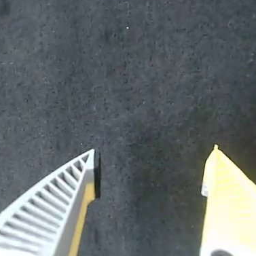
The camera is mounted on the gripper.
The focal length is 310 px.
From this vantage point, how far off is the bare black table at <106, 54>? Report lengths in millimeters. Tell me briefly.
Measured from the camera, the bare black table at <106, 54> is 145 mm away.

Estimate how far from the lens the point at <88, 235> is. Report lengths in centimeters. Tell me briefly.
The camera sees the point at <88, 235> at a depth of 14.7 cm.

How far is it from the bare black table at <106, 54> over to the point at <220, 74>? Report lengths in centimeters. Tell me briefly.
The bare black table at <106, 54> and the point at <220, 74> are 5.3 cm apart.

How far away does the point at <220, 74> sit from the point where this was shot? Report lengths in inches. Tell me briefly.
From the viewpoint of this photo, the point at <220, 74> is 5.3 in away.

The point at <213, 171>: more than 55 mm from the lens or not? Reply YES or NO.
YES.

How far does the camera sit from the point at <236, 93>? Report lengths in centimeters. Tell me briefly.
In this image, the depth of the point at <236, 93> is roughly 13.5 cm.

